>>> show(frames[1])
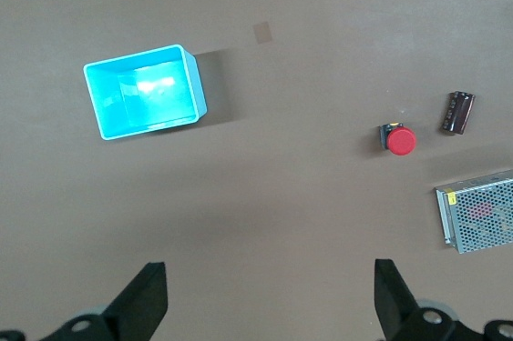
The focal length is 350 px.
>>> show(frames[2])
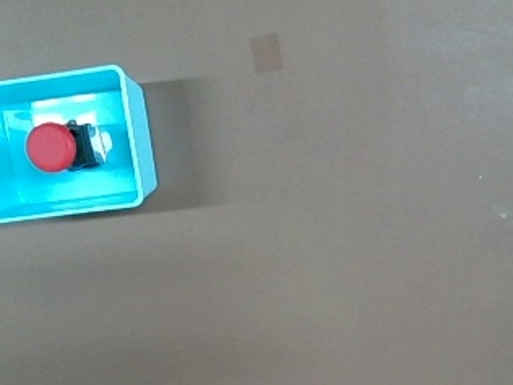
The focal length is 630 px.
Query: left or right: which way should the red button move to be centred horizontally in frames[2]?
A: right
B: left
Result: A
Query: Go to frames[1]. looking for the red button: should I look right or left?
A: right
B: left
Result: A
